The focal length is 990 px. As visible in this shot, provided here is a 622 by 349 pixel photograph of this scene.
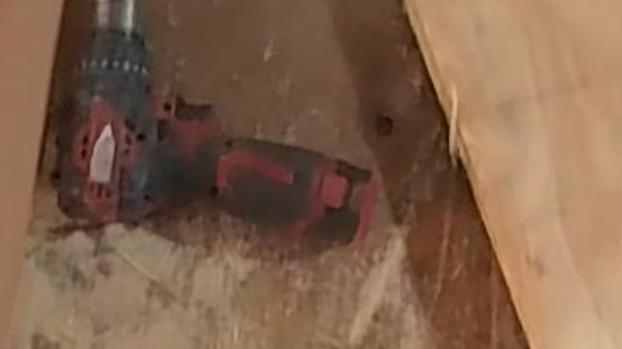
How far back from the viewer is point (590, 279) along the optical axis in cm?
61.4

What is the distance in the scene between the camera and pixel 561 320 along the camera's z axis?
61.0cm

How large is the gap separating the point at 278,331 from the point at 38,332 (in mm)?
152

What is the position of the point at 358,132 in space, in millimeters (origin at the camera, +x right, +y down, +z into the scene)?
(30, -27, 648)

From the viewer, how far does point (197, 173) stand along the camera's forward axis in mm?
595

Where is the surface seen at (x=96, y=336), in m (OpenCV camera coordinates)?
(-0.135, 0.103, 0.617)

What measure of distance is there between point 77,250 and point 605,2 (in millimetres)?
367

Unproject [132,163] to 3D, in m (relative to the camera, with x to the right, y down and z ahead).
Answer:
(-0.106, -0.006, 0.581)

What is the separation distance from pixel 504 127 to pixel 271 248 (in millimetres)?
163

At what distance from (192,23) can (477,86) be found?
0.185 metres

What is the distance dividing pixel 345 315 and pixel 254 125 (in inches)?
5.28

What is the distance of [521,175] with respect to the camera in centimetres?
62.0

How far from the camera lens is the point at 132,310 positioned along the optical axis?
622 mm

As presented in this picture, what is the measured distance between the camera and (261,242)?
2.086 ft

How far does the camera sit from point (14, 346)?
2.011 ft

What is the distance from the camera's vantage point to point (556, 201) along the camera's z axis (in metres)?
0.620

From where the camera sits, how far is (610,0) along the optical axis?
0.641 m

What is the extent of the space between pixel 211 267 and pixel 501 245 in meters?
0.179
